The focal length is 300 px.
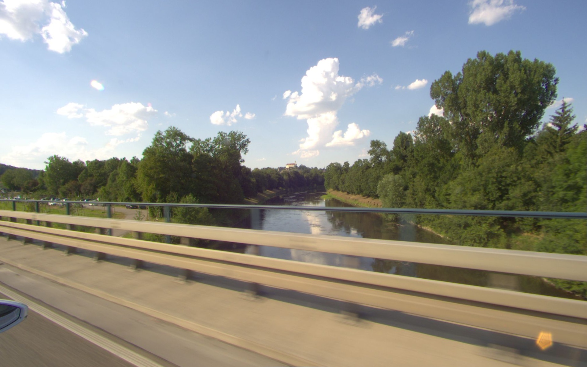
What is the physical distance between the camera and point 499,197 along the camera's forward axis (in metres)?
46.9

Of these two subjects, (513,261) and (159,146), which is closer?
(513,261)

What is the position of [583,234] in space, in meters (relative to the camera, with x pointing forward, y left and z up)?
(28.53, -27.53, -4.16)

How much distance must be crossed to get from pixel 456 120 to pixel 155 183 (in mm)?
67406

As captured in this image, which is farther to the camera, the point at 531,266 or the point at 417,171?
the point at 417,171

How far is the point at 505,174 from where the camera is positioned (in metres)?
45.7

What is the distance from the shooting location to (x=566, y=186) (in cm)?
3026

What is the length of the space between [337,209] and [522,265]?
41725 mm

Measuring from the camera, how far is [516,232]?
4426cm

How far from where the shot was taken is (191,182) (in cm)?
7277

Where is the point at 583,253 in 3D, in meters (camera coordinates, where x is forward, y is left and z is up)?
(25.80, -24.90, -5.27)

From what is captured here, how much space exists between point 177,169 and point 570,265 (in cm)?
6999

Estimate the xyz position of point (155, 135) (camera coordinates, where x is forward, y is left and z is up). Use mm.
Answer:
(70562, 32604, 12100)

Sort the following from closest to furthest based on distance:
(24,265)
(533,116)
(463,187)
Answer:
1. (24,265)
2. (463,187)
3. (533,116)

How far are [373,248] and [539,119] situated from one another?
44.9m

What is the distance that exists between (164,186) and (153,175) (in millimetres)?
3260

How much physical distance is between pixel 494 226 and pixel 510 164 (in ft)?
37.6

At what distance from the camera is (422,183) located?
6976 cm

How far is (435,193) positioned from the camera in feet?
235

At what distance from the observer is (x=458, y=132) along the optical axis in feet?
232

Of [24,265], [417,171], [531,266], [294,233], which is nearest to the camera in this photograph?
[294,233]

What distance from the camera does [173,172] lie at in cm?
6780

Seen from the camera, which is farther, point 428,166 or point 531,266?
point 428,166
